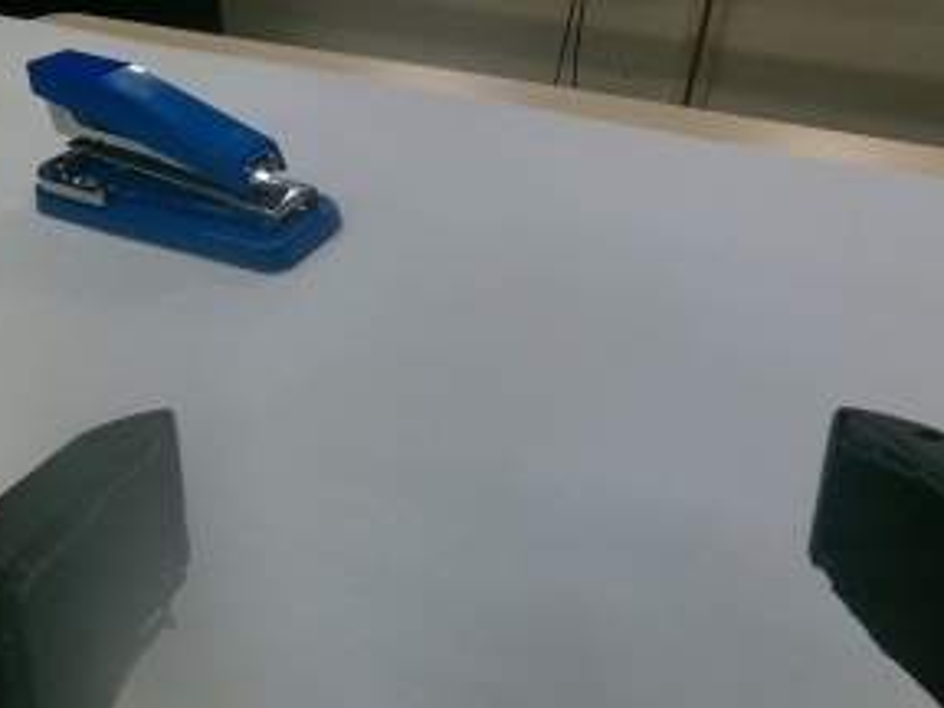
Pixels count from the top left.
The blue stapler is at a depth of 11.1 in.
The breadth of the blue stapler is about 2.3 in.
